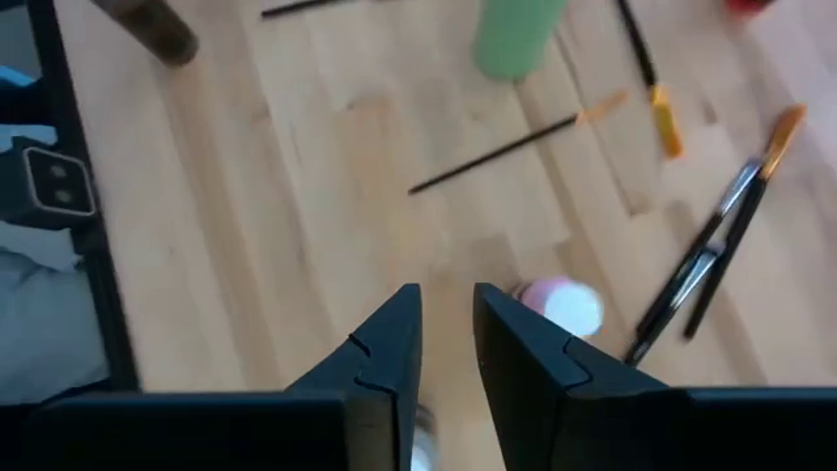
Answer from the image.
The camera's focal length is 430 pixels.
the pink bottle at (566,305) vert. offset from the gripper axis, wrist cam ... down 4 centimeters
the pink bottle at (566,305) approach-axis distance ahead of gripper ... 7 centimeters
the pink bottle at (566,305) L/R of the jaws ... right
